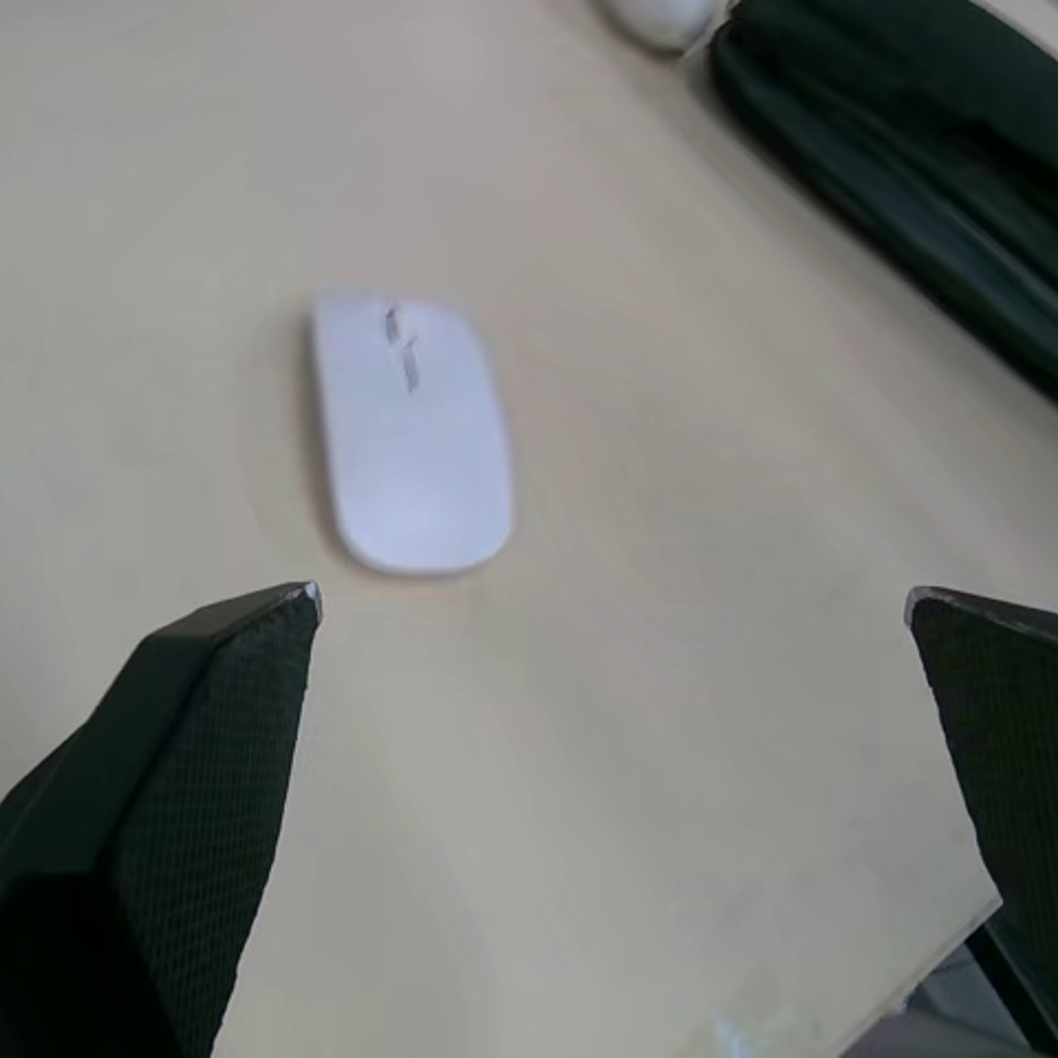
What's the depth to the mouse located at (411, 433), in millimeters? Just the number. 272
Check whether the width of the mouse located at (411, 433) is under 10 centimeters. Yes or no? Yes
